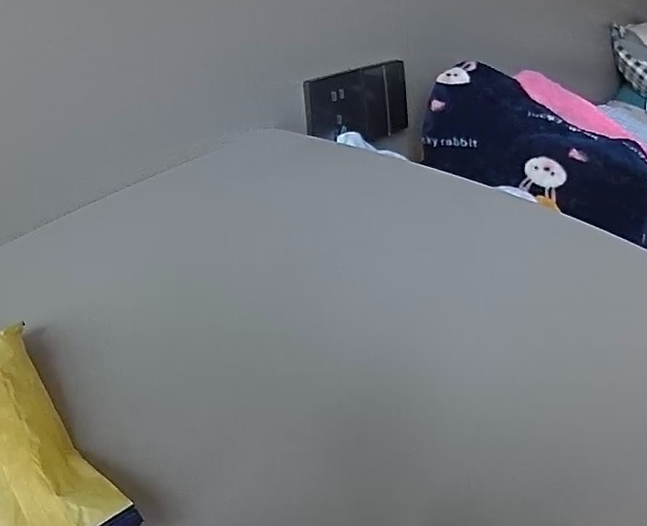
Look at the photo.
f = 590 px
Query: The wrapper @ 34,453 is how far from the camera?
Result: Approx. 0.179 meters.
Query: Which one is more in the foreground, the spot at 555,279 or the spot at 186,498?
Result: The spot at 186,498.
Query: Find the real distance, not the image one, between the wrapper @ 34,453 and the spot at 496,299.
Result: Approx. 0.233 meters.
Query: The spot at 294,378 from the spot at 579,204, distance?
Result: Approx. 0.404 meters.
Query: The spot at 579,204: more than 0.7 meters from the lens or not?
Result: No.
